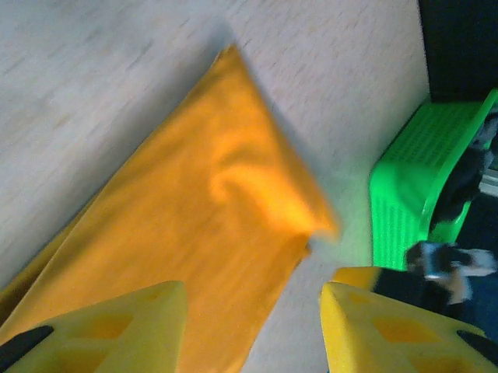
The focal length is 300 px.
(1) remaining fingertip advance to the orange fabric near (213, 207) in centimeters? Leave out the unit.
Solution: 11.0
(2) distance left right from fingers to the orange fabric near (213, 207) in centimeters?
Solution: left by 2.7
